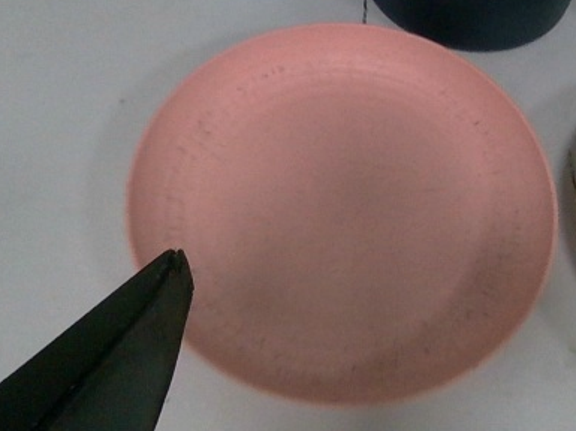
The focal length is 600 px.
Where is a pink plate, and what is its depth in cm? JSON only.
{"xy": [349, 184], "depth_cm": 34.1}
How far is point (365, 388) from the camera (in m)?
0.27
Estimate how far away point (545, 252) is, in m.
0.30
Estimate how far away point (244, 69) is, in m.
0.36
